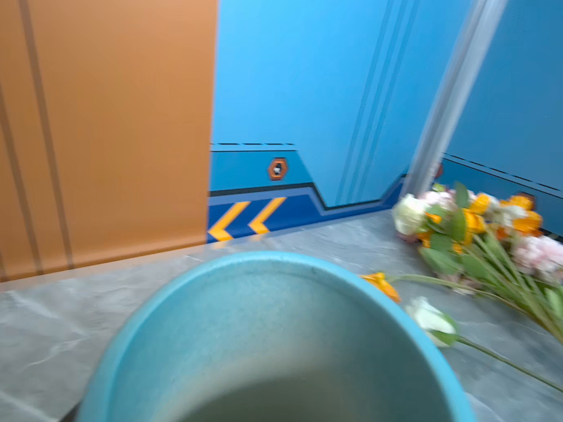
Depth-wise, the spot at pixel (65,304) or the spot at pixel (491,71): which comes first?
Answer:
spot at pixel (65,304)
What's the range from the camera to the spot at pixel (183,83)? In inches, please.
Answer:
14.4
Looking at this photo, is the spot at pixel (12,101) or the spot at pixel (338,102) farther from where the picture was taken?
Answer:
spot at pixel (338,102)
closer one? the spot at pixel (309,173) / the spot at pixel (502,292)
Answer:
spot at pixel (502,292)
